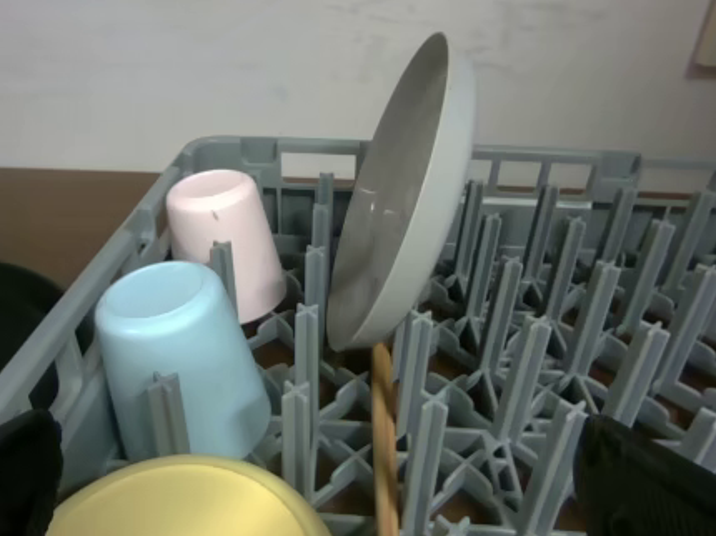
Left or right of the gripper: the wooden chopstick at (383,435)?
right

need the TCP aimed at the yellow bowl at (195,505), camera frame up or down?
down

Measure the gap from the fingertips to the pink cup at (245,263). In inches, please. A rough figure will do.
10

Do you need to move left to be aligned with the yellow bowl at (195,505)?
yes

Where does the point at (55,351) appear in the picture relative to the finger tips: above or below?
above

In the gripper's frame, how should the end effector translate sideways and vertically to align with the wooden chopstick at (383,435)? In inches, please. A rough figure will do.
1 right, 5 down

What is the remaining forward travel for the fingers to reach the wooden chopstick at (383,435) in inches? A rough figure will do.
5

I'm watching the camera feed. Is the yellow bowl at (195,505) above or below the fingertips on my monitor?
below

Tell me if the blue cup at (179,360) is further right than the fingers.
no

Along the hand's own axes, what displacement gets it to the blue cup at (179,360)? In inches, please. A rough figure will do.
2 left, 3 down, 5 forward

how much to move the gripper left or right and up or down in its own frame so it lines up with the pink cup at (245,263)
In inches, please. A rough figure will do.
2 left, 3 down

